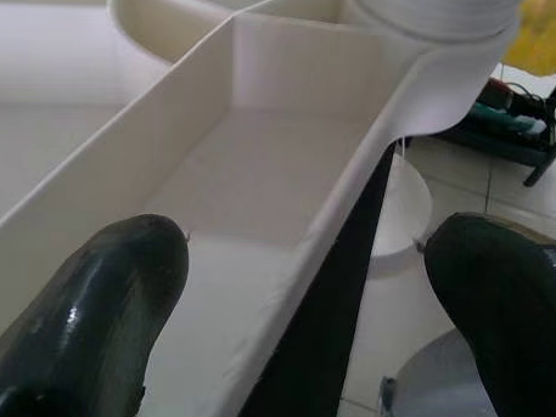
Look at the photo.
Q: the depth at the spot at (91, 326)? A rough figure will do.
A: 0.06 metres, roughly.
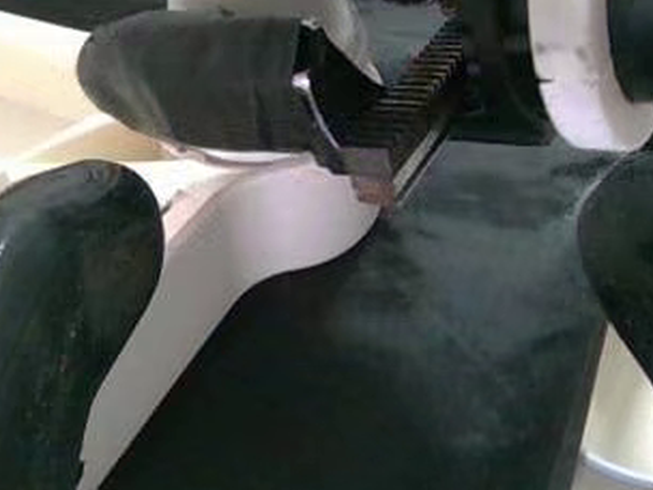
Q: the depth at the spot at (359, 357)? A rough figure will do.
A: 0.21 metres, roughly.
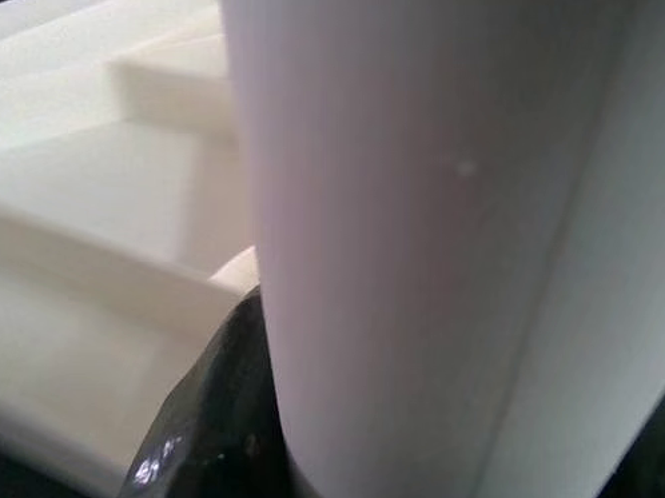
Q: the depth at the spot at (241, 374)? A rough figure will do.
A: 0.06 metres, roughly.
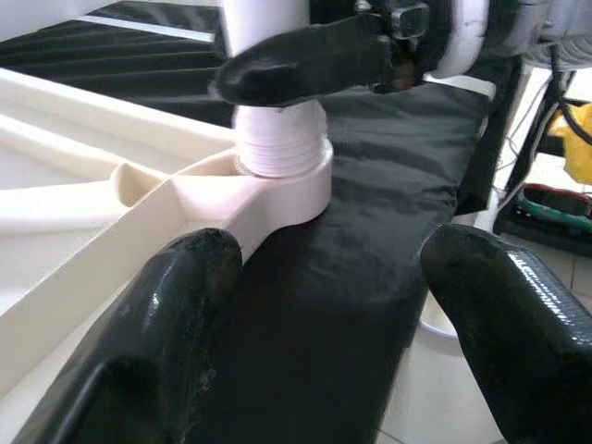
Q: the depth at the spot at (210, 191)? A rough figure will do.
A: 0.20 metres, roughly.
